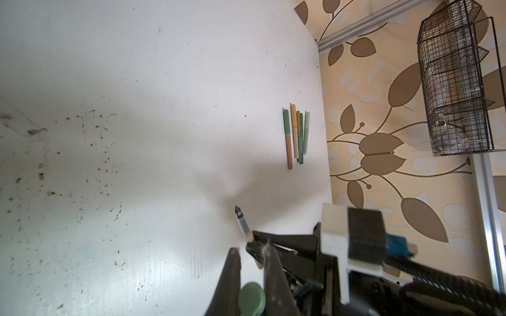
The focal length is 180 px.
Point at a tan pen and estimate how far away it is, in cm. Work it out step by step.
Pixel: (292, 107)
Edges: (293, 104), (297, 158)
Size in pixels = √((297 − 293)² + (158 − 104)²) = 54 px
True size ≈ 14.0 cm
Distance = focal length × true size ÷ size in pixels = 180 × 14.0 ÷ 54 = 46.7 cm
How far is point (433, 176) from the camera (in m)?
0.582
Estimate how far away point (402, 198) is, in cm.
63.0
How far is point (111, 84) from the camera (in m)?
0.173
